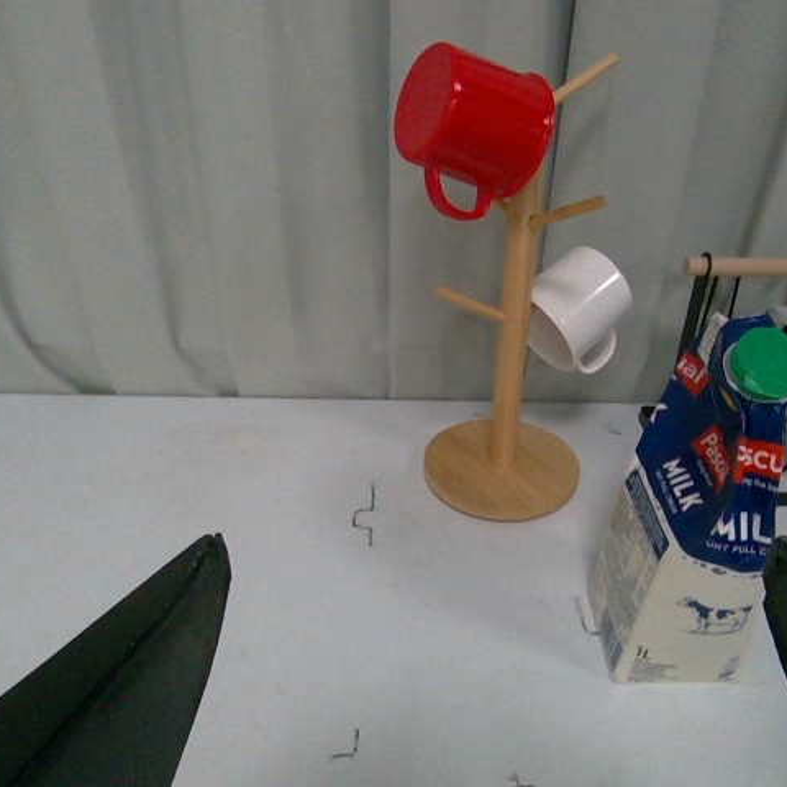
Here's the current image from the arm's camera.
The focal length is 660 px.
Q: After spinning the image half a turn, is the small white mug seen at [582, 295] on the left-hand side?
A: yes
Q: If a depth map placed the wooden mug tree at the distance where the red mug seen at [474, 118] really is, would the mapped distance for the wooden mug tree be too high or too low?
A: too low
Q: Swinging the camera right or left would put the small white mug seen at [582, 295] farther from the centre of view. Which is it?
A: left
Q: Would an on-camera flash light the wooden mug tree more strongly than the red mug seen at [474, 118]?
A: no
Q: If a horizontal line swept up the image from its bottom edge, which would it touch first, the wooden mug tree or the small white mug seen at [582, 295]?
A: the wooden mug tree
